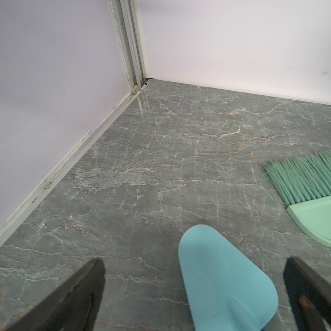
[INFO] the blue scoop seen at column 224, row 283 z distance from camera: 157 mm.
[INFO] claw alignment to the blue scoop seen at column 224, row 283: Right by 29 mm, down by 68 mm.
